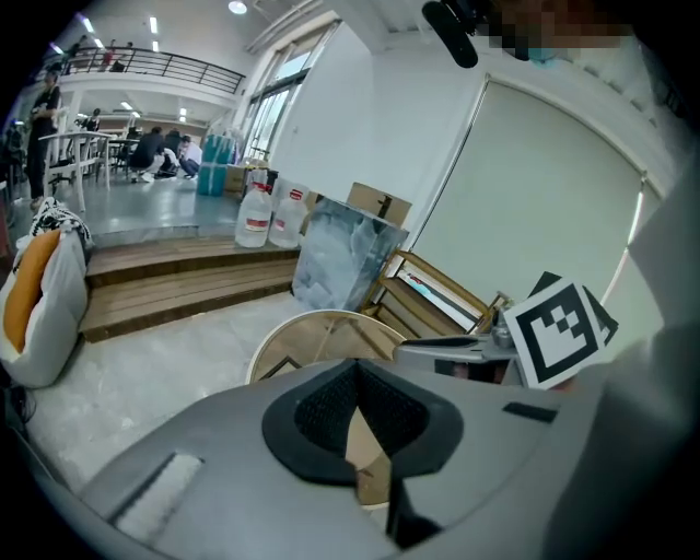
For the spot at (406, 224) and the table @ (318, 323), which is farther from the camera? the spot at (406, 224)
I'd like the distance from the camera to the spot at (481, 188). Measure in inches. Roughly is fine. about 41 inches
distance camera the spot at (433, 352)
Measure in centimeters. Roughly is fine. about 15 centimeters
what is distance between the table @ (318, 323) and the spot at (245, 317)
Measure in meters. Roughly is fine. about 0.65 meters
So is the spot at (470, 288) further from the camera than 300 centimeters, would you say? nope
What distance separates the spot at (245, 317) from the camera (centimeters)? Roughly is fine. about 95 centimeters
